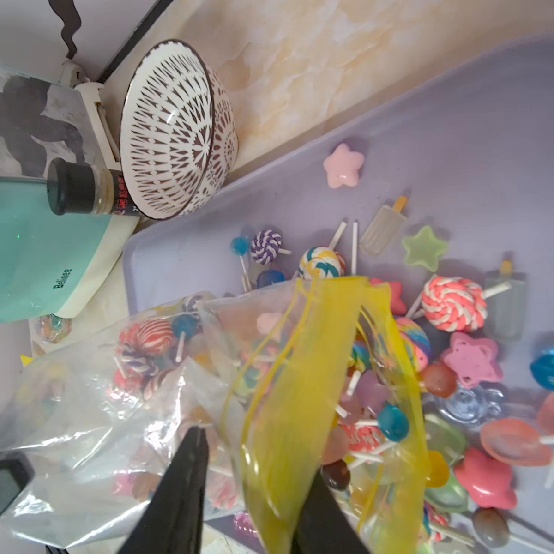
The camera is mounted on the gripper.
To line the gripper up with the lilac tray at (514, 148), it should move 12.6 centimetres to the right and 7.0 centimetres up.
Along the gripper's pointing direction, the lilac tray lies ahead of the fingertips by 9.1 centimetres.
